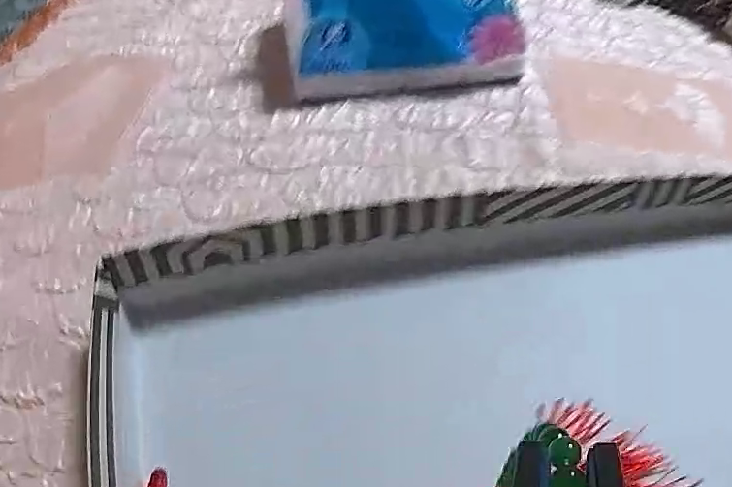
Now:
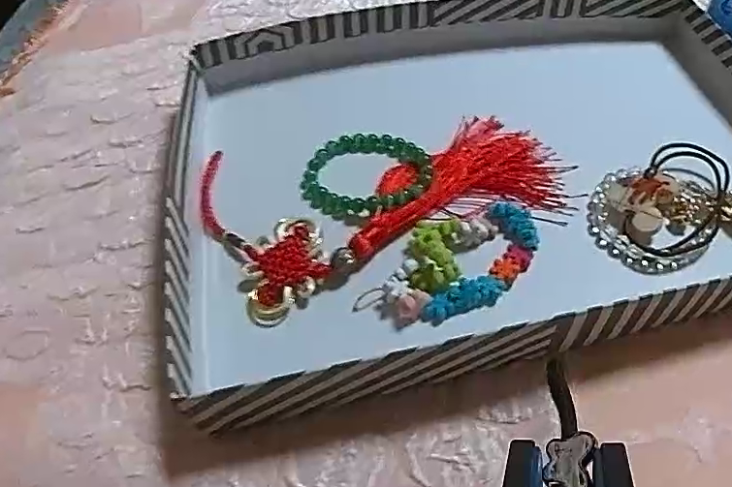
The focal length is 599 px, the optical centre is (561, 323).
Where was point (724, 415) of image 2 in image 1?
out of view
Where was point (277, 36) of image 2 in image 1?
[237, 244]
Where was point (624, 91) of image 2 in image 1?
out of view
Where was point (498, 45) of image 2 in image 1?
[568, 247]
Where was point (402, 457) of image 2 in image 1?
out of view
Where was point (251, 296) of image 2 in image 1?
out of view
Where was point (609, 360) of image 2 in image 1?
out of view
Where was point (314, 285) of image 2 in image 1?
out of view
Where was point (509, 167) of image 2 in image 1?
out of view
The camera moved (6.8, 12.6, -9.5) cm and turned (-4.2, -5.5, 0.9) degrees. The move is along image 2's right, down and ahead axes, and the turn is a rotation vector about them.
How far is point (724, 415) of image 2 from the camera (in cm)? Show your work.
Same point in image 1: out of view, so can't triangulate
Depth ≈ 25.2 cm
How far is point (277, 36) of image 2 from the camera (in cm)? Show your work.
Same point in image 1: (237, 244)
Lens distortion: too large to triangulate
Depth ≈ 28.9 cm
